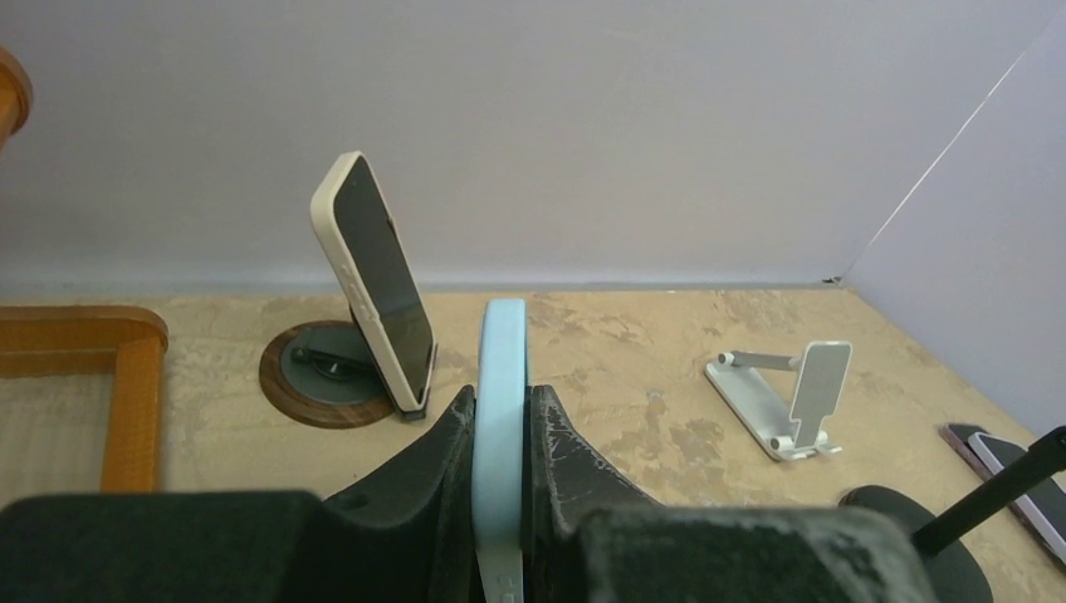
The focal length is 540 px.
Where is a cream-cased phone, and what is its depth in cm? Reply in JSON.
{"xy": [353, 222], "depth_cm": 27.6}
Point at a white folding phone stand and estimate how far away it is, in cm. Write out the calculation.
Position in the image: (786, 427)
Opposite edges: (778, 356), (790, 459)
Span in pixels = √((790 − 778)² + (459 − 356)²) = 104 px
Physical span ≈ 8.9 cm
Distance from the camera = focal length × physical span ÷ span in pixels = 540 × 8.9 ÷ 104 = 46.2 cm
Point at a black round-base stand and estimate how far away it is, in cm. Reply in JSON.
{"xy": [957, 577], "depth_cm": 38.9}
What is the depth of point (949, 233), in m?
0.781
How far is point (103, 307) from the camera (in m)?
0.284
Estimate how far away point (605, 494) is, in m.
0.079
